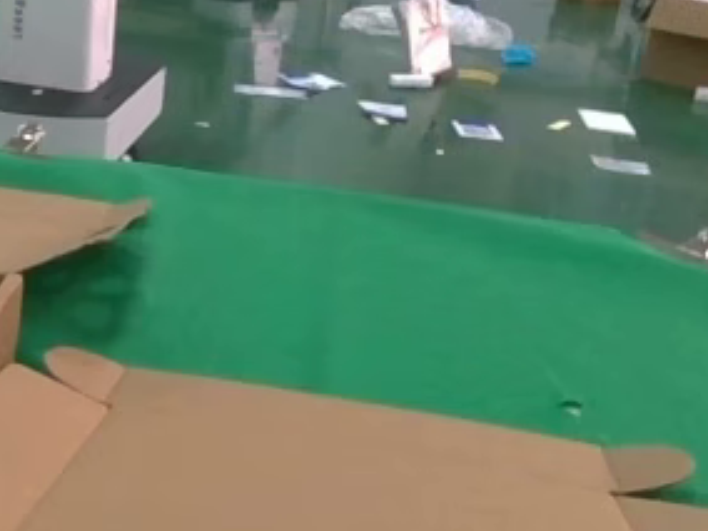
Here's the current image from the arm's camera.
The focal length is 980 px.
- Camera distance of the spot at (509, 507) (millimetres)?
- 433 mm
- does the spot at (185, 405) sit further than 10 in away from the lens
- yep
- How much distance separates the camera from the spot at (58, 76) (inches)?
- 99.4 in
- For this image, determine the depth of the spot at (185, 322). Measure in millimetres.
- 563 mm
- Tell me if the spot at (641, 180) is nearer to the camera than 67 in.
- nope
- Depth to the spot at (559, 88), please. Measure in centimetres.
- 443.0 cm
